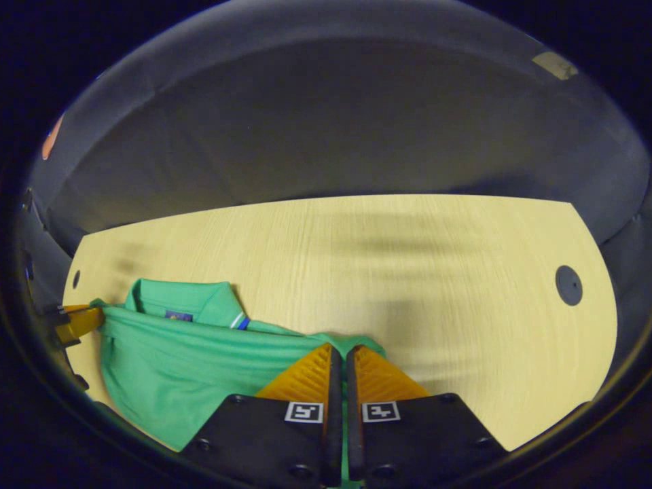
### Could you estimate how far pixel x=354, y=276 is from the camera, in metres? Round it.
The depth is 0.17 metres.

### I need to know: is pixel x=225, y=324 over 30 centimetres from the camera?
no

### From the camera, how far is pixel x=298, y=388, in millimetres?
The depth is 83 millimetres.

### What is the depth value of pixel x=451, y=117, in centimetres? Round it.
About 13 centimetres from the camera.

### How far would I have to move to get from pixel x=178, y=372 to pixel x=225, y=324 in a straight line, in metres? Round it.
It comes to 0.08 metres.

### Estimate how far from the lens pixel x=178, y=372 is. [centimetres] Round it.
About 13 centimetres.

